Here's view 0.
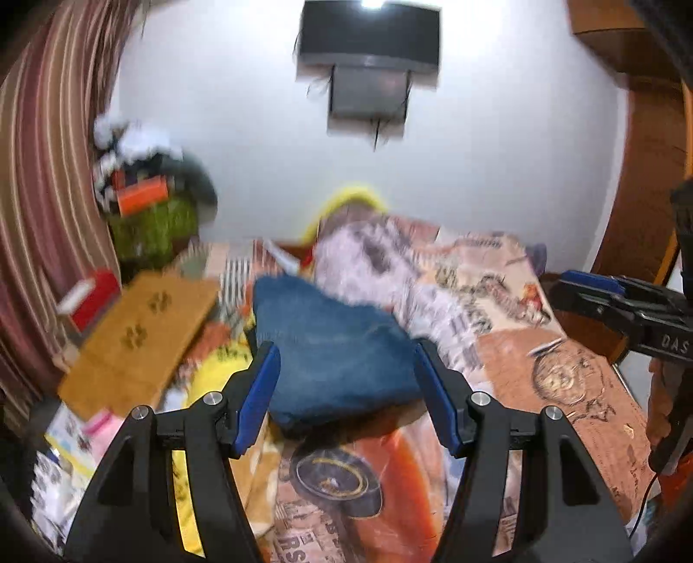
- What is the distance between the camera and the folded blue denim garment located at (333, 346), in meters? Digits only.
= 0.365
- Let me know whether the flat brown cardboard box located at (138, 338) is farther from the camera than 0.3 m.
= Yes.
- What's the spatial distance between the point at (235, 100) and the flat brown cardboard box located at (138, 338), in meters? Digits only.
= 1.328
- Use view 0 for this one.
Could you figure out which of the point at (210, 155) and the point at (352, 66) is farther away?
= point at (210, 155)
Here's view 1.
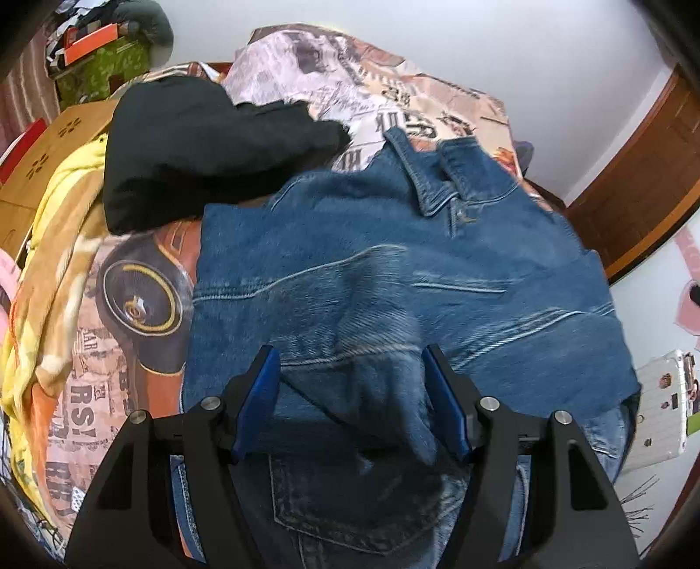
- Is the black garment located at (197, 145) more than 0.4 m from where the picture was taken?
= No.
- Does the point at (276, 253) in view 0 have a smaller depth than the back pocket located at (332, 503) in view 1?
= No.
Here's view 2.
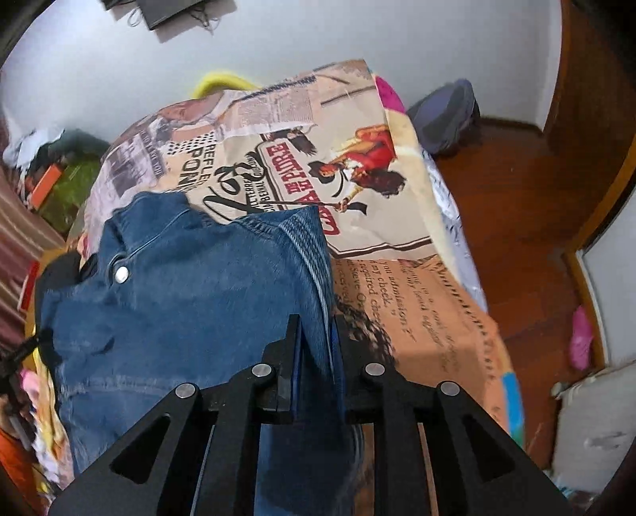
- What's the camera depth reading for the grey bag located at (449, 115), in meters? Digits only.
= 0.838
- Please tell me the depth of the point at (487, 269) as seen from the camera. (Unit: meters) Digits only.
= 0.715
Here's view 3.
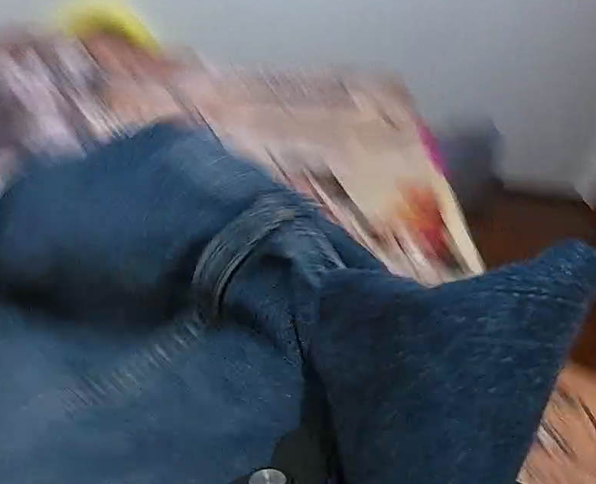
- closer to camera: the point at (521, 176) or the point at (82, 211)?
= point at (82, 211)
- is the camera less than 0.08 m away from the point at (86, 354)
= No.
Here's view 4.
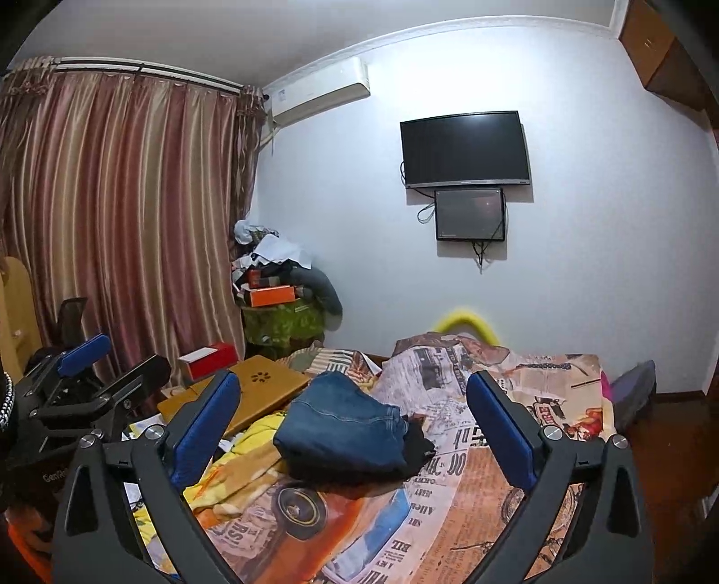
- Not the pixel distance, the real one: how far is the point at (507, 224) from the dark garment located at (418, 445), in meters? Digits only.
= 1.299
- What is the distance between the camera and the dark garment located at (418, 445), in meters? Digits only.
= 0.504
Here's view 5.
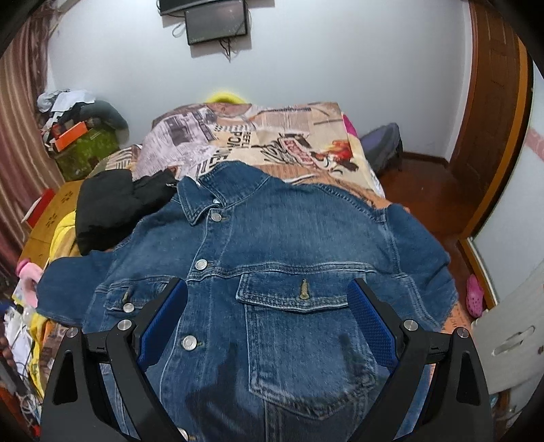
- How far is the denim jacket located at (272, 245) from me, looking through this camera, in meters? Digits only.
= 0.260
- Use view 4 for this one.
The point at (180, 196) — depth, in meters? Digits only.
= 1.549
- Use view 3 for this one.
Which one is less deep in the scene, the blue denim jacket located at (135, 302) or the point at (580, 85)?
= blue denim jacket located at (135, 302)
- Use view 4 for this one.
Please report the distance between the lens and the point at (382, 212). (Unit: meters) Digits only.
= 1.699
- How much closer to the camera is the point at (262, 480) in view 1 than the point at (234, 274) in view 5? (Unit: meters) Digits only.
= 0.110
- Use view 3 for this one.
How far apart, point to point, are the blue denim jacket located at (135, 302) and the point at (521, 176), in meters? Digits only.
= 2.023
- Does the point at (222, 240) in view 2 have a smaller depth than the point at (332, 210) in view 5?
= Yes.
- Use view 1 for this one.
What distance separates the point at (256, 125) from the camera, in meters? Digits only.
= 0.231
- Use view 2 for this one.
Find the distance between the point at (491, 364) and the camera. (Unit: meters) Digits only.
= 0.152
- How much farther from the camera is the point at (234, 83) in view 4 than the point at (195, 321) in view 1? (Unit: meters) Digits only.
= 1.563
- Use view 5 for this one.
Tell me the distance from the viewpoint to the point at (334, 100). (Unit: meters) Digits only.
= 1.275
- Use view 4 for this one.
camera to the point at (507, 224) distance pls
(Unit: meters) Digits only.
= 1.318
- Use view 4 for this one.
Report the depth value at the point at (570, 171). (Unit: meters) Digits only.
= 1.038
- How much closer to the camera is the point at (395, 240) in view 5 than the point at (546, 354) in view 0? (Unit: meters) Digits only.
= 0.159
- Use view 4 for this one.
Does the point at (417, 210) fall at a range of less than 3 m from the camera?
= Yes.
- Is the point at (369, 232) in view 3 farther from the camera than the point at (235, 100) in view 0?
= No.
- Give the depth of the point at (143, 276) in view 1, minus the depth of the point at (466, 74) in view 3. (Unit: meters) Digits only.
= -1.308
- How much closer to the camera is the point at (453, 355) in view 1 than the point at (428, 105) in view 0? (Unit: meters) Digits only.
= 1.030
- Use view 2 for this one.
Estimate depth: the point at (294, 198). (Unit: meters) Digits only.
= 0.335
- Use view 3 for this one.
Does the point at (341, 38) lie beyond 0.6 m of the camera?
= Yes.
